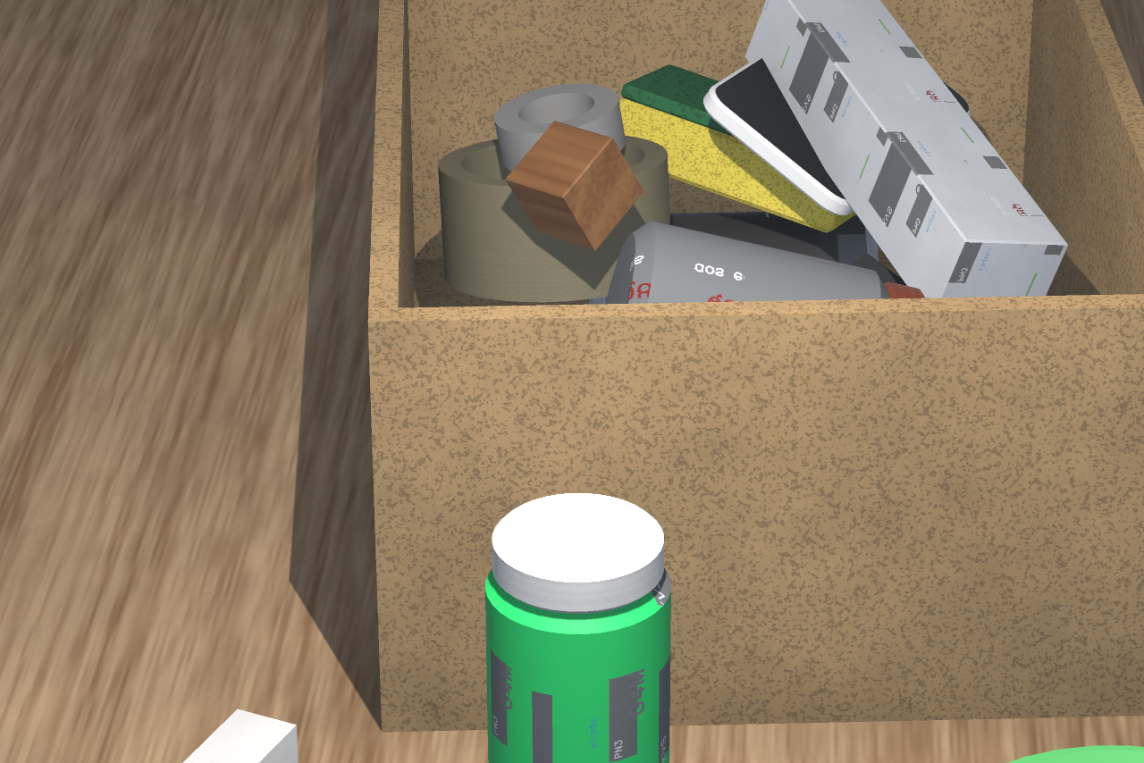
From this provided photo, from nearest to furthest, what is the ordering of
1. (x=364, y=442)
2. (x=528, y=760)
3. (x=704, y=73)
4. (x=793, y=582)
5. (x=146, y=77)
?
1. (x=528, y=760)
2. (x=793, y=582)
3. (x=364, y=442)
4. (x=704, y=73)
5. (x=146, y=77)

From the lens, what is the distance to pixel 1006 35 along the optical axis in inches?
66.04

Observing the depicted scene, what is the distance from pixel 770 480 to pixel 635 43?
391 mm

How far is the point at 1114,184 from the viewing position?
1.469 metres

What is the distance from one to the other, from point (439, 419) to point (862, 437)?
15.1cm

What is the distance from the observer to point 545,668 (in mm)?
1215

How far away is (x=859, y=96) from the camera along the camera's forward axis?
1.495m

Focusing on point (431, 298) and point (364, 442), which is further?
point (431, 298)

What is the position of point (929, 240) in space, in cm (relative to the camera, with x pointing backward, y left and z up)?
(-144.7, -13.9, 5.5)

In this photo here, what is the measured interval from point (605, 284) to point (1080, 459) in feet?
0.826

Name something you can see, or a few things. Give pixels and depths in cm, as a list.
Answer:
- jar [578, 633]: 120.6 cm
- box [905, 152]: 146.7 cm

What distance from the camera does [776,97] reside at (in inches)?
60.71

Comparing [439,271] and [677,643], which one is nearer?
[677,643]

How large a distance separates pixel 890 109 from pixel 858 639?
0.241m

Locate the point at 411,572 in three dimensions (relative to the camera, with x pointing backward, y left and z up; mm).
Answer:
(-1346, 58, -69)

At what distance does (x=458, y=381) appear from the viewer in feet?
4.298

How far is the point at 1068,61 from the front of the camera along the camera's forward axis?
1.575 m

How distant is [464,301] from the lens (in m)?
1.683
